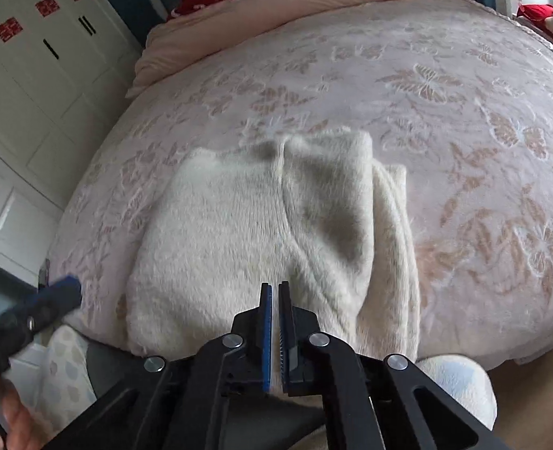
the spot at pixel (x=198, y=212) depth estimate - 224 mm.
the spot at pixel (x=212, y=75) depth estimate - 647 mm.
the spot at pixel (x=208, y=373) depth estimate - 64 mm.
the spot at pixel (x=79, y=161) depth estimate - 1124 mm.
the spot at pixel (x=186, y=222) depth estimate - 221 mm.
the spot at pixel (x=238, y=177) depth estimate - 239 mm.
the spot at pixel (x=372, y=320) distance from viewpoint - 159 mm.
